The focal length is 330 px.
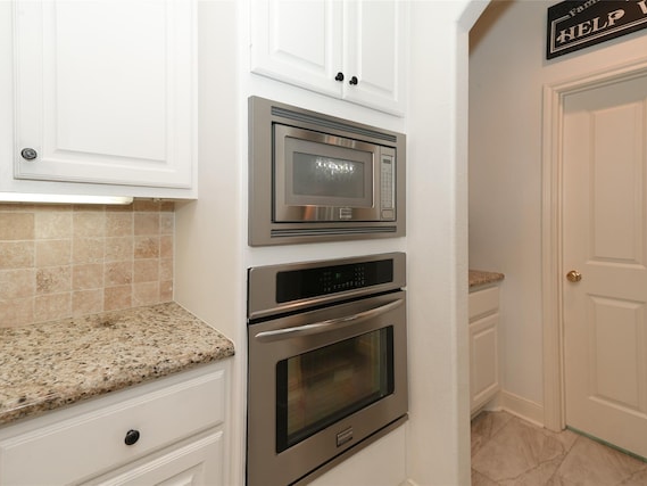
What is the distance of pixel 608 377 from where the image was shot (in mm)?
1887

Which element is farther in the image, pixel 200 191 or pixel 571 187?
pixel 571 187

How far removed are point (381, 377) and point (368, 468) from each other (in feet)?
1.13

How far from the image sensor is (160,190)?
110 cm

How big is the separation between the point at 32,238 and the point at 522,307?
251 centimetres

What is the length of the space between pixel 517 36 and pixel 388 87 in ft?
4.49

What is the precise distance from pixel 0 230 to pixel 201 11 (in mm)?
1006

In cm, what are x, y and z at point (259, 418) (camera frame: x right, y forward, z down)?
(-19, 100, 53)

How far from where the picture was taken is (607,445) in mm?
1900

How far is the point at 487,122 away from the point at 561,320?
1.32 meters

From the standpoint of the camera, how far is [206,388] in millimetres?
959

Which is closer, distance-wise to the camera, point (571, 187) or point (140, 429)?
point (140, 429)

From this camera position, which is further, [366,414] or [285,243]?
[366,414]

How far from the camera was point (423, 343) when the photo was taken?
55.5 inches

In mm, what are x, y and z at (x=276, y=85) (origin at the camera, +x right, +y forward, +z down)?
(-145, 1030, -486)

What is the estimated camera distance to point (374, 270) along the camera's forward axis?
4.31 ft

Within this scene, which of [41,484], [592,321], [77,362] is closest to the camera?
[41,484]

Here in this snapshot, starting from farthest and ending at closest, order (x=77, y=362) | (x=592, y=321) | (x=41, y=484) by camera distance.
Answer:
(x=592, y=321)
(x=77, y=362)
(x=41, y=484)

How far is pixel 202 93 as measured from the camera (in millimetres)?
1151

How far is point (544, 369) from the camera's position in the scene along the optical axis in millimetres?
2035

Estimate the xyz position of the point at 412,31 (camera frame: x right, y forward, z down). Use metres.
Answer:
(0.37, 1.41, -0.89)

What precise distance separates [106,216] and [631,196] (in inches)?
98.3

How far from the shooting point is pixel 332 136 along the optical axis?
45.1 inches
